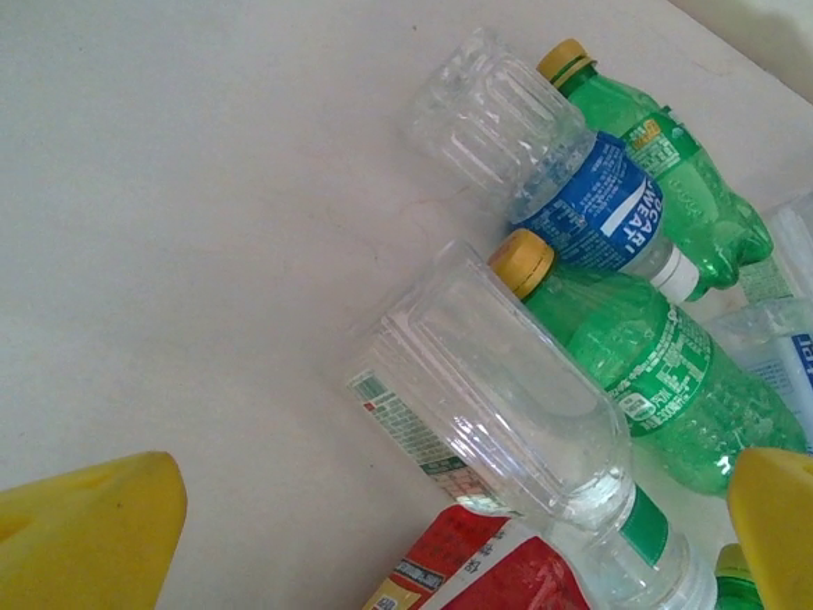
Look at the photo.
- The yellow cap located at (521, 261) stays still: does the gripper need to go right to line up with it?
- yep
- Horizontal position check: is the white cap located at (675, 279) right or left of the yellow cap located at (521, 261) in the image?
- right
- In the photo, is the yellow cap located at (521, 261) further right or further left than the close green bottle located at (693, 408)?
- left
